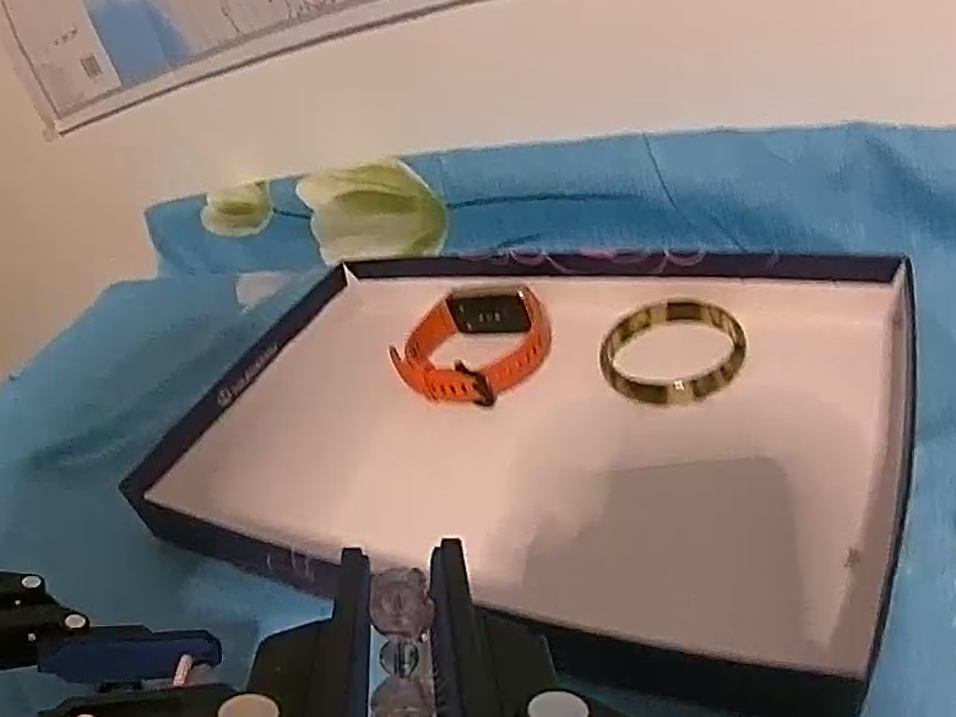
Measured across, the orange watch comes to 0.069 m.
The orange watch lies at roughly 0.341 m from the camera.
